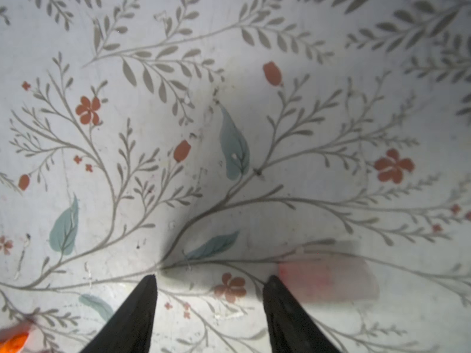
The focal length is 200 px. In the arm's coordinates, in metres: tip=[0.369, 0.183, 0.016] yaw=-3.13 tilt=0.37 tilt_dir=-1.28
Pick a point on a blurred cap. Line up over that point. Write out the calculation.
Blurred cap: pixel (328, 277)
Going straight down, the gripper lands at: (210, 278)
Error right in the picture ≈ 0.057 m
Error up in the picture ≈ 0.003 m
Picture right, in the arm's axes = (cos(yaw), sin(yaw)) = (cos(-3.13), sin(-3.13)) = (-1.000, -0.012)
Picture up, in the arm's axes = (-sin(yaw), cos(yaw)) = (0.012, -1.000)
Move = error right · picture right + error up · picture up = 0.057 · (-1.000, -0.012) + 0.003 · (0.012, -1.000) = (-0.057, -0.004) m
Target = tip + move = (0.369, 0.183) + (-0.057, -0.004) = (0.312, 0.179) m
Length of the move = √((-0.057)² + (-0.004)²) = 0.057 m
Already lined up (within 0.02 m)? 0.057 ≥ 0.02, so no
